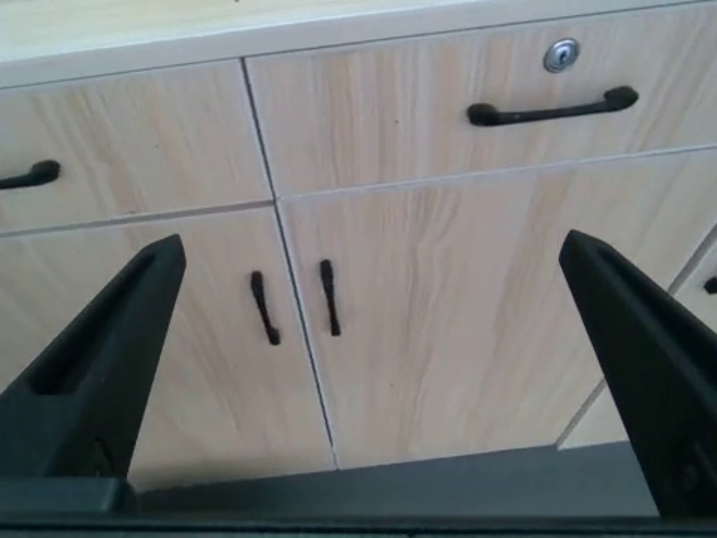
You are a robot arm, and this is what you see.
Between the point at [287, 366] and the point at [111, 130], the object deeper in the scene is the point at [287, 366].
Judging by eye, the point at [250, 121] is 0.372 metres from the camera.
A string stretched from the point at [250, 121] to the point at [445, 281] would measure 0.326 metres.
Measured from the camera, the farther of the point at [348, 459] and the point at [445, 281] is the point at [348, 459].
The distance between the camera and the point at [487, 129] comes out to 0.427 metres.
The real-world distance between the point at [487, 129] and the point at [111, 130] is approximately 0.305 metres.
